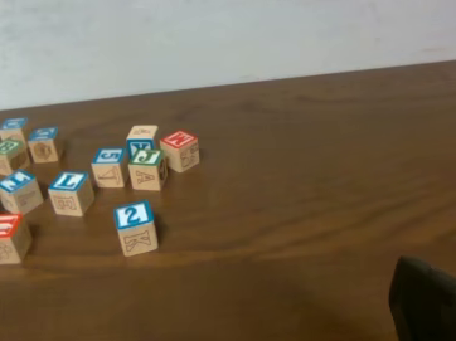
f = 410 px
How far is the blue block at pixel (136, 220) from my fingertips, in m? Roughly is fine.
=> 0.24 metres
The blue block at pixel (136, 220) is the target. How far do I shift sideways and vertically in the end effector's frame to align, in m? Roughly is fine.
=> left: 0.03 metres, down: 0.12 metres
